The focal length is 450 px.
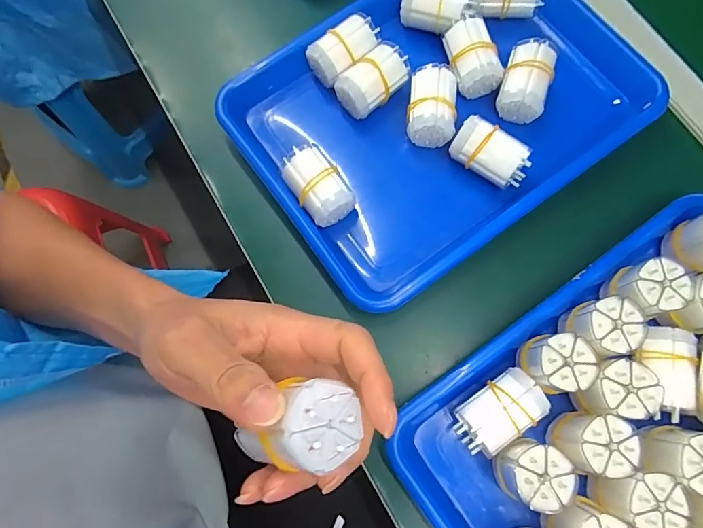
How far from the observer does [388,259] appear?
1.246 feet

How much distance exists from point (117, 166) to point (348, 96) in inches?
40.29

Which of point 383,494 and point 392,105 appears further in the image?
point 392,105

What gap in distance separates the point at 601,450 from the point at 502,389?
69mm

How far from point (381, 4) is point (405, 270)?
0.840 ft

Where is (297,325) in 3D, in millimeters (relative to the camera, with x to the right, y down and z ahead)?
(-26, 30, 222)

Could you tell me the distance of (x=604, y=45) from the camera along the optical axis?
0.401 meters

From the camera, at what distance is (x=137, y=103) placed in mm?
1259

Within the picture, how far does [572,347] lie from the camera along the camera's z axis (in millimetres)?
294

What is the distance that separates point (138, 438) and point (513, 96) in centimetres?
40.9

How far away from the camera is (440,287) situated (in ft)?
1.218

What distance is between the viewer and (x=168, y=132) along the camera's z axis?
116.5 cm

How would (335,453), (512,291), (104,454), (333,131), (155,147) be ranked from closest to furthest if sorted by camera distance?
(335,453) → (104,454) → (512,291) → (333,131) → (155,147)

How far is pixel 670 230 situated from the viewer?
35.5cm

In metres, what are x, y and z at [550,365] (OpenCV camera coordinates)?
(0.132, 0.067, 0.293)

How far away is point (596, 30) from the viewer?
0.401 metres

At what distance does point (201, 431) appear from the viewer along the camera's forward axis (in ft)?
1.414

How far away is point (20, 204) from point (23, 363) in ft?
0.520

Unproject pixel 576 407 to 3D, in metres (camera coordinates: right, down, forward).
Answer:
(0.163, 0.104, 0.319)

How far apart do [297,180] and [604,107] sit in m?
0.293

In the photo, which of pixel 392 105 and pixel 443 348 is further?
pixel 392 105

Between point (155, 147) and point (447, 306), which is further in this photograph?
point (155, 147)

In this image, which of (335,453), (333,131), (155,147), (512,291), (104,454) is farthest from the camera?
(155,147)
